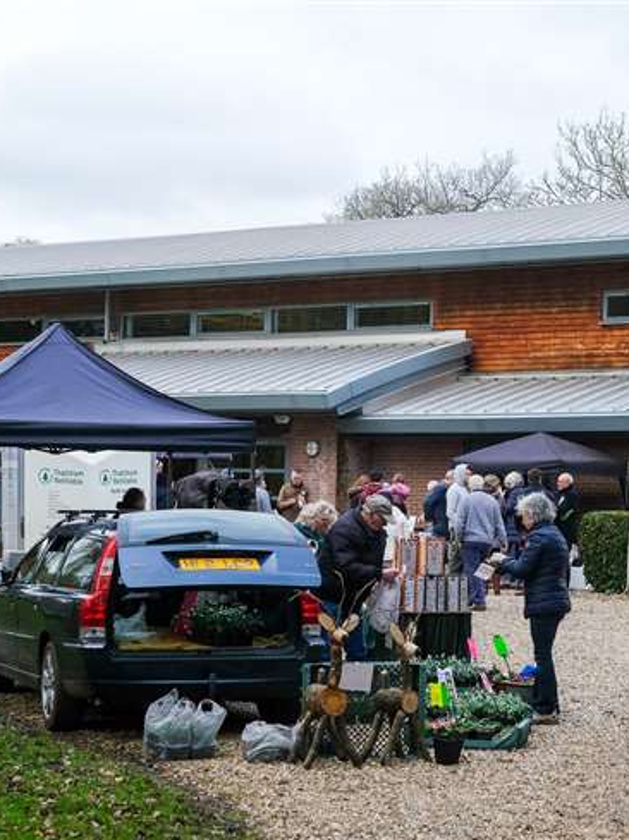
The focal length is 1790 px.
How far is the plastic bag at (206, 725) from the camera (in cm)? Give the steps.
Edge pixels: (212, 700), (199, 758)
Real span: about 37.1 cm
Span in the image = sqrt((212 - 199)^2 + (758 - 700)^2) = 59 px
Distance from the camera = focal length * real span / span in the image = 1790 * 37.1 / 59 = 1125.6 cm
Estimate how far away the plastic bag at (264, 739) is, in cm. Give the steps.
Edge pixels: (240, 741), (295, 741)
Real span: about 34.3 cm
Span in the image = 295 - 240 = 55 px
Distance from the camera = focal length * real span / span in the image = 1790 * 34.3 / 55 = 1116.3 cm
